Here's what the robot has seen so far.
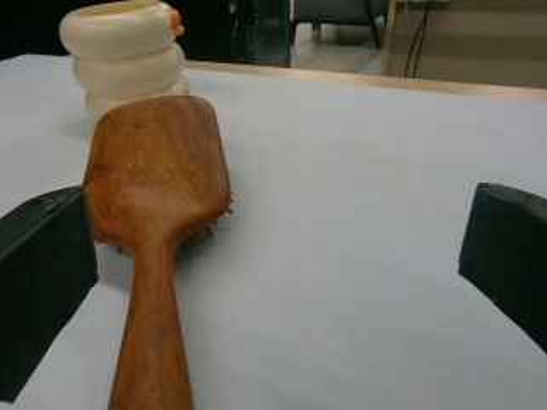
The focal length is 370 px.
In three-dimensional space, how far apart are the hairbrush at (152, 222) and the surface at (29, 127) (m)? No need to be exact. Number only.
0.28
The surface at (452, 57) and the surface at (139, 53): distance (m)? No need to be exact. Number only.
1.34
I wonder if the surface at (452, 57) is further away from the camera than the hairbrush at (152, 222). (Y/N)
Y
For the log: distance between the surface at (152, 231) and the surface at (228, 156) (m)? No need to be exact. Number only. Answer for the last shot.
0.13
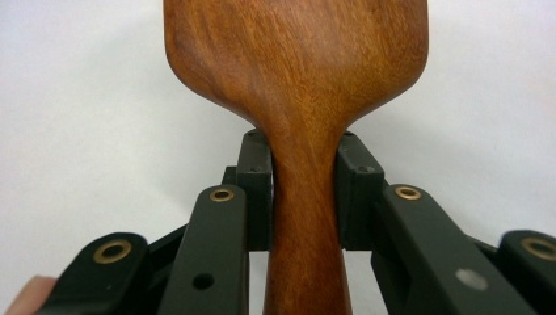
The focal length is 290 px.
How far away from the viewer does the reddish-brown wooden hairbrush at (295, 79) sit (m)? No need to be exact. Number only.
0.08
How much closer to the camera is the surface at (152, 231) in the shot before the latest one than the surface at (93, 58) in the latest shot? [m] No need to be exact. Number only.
0.06
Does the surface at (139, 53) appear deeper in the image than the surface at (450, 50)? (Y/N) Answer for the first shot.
N
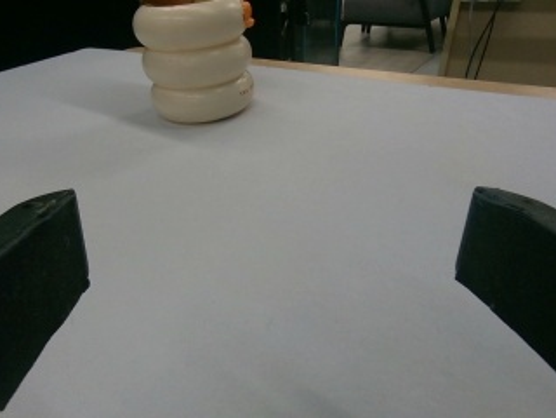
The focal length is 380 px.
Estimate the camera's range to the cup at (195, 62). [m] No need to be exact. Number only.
0.31
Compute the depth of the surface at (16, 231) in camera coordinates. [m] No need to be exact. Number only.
0.06
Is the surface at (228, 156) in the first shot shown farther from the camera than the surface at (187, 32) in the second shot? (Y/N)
Y
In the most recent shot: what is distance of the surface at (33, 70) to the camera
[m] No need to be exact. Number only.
0.56
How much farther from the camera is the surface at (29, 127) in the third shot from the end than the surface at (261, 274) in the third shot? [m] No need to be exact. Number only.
0.18
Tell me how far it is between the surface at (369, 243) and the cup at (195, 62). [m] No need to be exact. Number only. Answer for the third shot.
0.21
